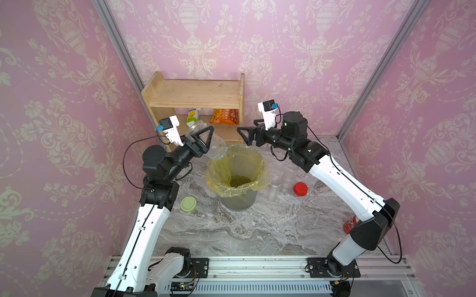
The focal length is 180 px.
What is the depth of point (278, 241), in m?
0.82
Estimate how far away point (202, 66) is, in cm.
90.5
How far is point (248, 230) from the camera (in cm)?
85.3
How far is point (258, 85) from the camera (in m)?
0.97
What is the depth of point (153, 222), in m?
0.44
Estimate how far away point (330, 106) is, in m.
1.08
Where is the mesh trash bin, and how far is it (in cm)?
(243, 201), 82.1 cm
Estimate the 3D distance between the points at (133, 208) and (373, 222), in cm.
100.9
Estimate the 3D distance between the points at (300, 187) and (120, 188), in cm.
86.9
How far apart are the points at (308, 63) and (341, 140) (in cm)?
62.9
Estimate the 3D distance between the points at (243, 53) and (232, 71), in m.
0.10
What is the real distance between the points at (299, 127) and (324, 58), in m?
0.58
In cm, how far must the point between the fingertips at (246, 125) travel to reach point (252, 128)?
10.6
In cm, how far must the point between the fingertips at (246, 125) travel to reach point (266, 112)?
11.3
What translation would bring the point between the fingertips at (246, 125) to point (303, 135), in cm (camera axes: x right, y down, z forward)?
16.1, 5.3, -15.2
